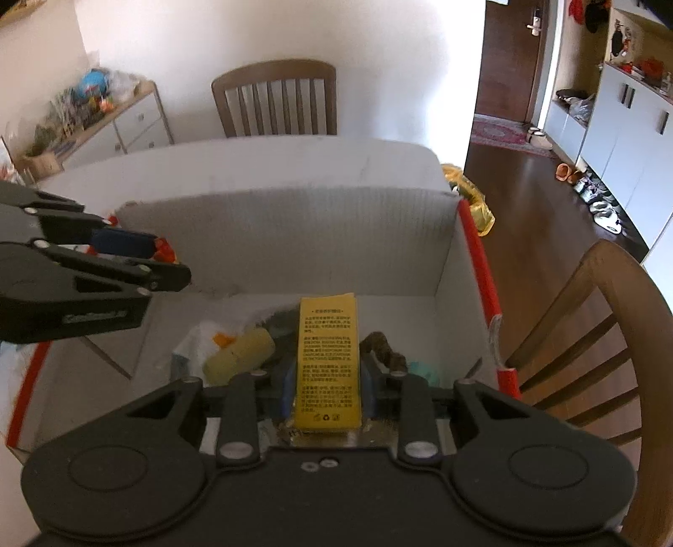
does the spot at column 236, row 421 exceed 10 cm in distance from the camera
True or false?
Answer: False
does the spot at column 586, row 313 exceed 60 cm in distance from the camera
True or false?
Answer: True
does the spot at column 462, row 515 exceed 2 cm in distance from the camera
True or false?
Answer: True
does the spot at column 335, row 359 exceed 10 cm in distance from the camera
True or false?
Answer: True
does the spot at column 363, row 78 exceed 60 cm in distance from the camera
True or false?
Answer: True
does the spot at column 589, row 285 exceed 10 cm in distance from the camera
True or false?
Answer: True
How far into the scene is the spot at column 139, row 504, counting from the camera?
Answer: 3.5 cm
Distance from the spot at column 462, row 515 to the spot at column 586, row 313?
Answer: 147.0 cm
